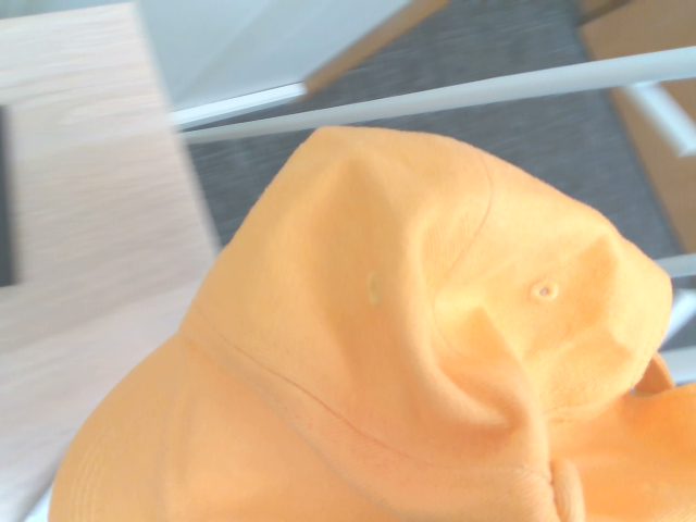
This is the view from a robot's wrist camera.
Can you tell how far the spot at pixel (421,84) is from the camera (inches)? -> 58.7
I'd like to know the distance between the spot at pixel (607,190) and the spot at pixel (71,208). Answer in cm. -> 170.5
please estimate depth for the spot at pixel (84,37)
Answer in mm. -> 414
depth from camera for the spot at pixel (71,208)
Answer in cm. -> 38.9
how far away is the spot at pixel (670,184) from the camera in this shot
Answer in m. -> 1.915
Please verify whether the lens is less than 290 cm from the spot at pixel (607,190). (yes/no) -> Yes
